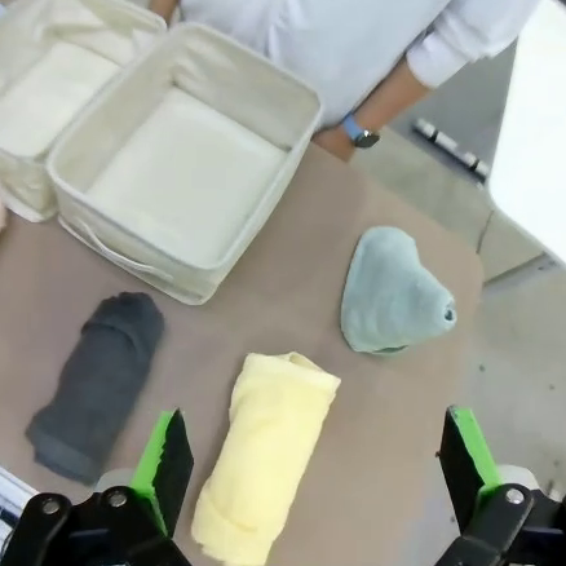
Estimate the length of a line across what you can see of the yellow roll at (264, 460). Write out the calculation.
Real size ~ 9.0 cm
Endpoints: (222, 444), (302, 476)
Size in the image = sqrt((302 - 222)**2 + (476 - 444)**2) = 86 px
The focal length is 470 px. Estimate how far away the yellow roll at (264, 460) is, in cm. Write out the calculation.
Depth = focal length * real size / size in the image = 470 * 9.0 / 86 = 49.2 cm
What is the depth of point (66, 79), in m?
0.56
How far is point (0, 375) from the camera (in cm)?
43.9
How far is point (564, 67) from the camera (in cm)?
114.6
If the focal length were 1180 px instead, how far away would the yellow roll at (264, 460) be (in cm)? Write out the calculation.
Depth = focal length * real size / size in the image = 1180 * 9.0 / 86 = 123.5 cm
